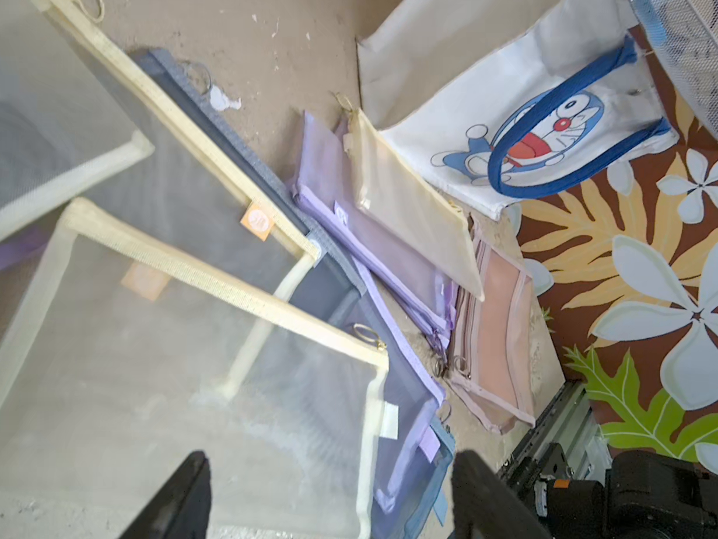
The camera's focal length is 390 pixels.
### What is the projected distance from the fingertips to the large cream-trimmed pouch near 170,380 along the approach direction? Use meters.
0.105m

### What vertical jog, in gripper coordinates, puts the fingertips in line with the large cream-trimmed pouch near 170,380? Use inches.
down: 2.9in

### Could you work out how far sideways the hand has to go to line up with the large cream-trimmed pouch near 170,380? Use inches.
left: 3.6in

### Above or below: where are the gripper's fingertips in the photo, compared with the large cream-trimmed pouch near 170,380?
below

